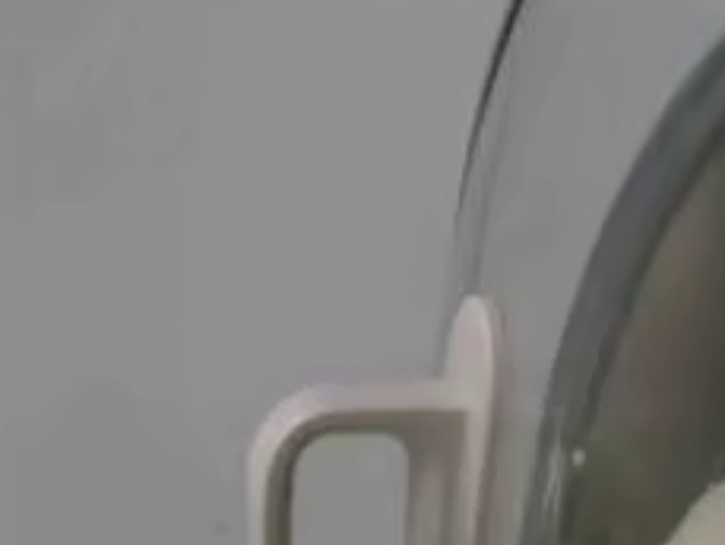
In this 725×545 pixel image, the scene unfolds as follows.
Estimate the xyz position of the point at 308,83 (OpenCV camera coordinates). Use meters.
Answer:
(-0.030, -0.095, 0.549)

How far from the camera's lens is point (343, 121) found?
0.551 metres

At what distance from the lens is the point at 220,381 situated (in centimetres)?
54.6

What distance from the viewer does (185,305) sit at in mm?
543

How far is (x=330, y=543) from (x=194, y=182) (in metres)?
0.205

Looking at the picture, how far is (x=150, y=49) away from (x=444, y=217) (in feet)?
0.572

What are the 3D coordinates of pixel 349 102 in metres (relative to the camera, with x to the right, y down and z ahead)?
(-0.009, -0.085, 0.552)

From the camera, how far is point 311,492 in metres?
0.553

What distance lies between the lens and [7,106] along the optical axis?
0.533 metres

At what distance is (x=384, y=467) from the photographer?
557 mm

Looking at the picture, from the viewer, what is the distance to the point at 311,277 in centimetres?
55.1

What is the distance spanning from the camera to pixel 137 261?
0.540 meters

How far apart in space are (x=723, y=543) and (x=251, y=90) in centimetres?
33.9

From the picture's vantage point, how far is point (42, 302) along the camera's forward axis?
1.754 feet

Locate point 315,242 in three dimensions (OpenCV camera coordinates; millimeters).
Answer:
(-27, -15, 551)

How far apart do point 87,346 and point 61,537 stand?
10.5 centimetres
